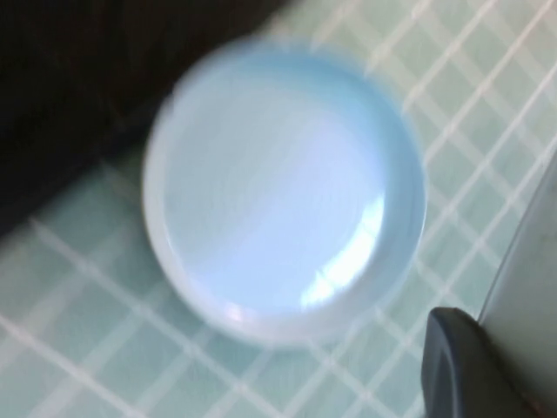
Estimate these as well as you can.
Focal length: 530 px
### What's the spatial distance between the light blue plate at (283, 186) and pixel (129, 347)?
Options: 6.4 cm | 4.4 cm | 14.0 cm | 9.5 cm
14.0 cm

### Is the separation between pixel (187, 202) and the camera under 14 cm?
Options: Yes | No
No

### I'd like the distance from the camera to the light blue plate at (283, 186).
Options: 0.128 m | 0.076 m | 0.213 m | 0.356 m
0.356 m

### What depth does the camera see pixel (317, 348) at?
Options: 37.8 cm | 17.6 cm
37.8 cm

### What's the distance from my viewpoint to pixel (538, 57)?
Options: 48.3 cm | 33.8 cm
48.3 cm

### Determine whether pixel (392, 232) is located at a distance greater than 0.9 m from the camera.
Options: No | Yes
No

